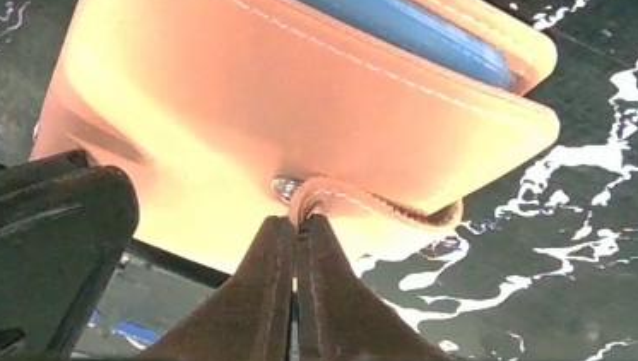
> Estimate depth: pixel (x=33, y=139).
about 18.9cm
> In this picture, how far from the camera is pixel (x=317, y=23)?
about 11.1cm
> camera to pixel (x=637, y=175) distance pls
about 14.6cm
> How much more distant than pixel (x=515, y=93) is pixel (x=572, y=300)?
about 6.7cm
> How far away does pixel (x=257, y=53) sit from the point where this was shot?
about 11.7cm
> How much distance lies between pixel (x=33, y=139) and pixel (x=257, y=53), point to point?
about 9.6cm
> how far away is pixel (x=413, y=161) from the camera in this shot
about 13.3cm
